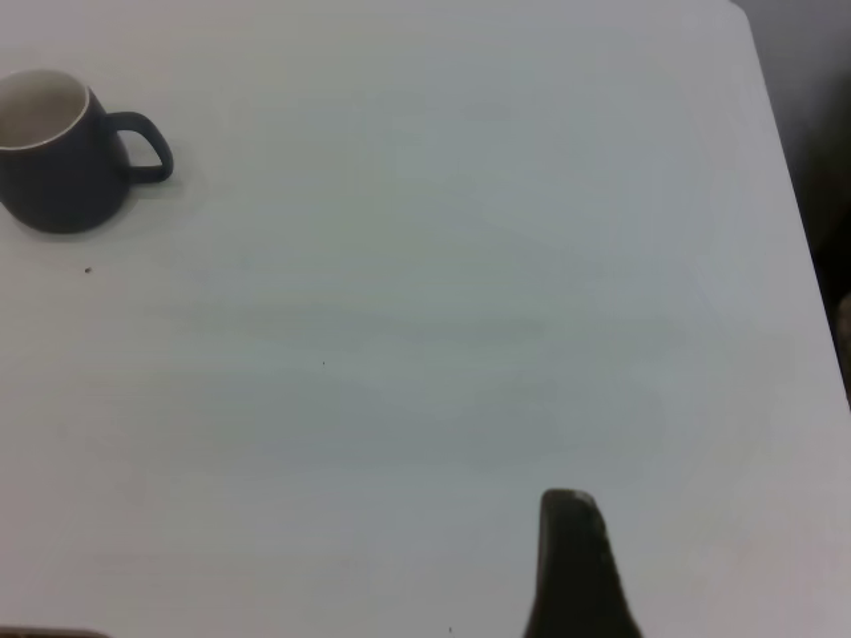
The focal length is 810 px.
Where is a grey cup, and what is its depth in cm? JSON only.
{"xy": [59, 160], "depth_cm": 53.1}
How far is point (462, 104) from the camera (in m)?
0.665
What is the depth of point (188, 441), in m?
0.507
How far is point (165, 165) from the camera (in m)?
0.603
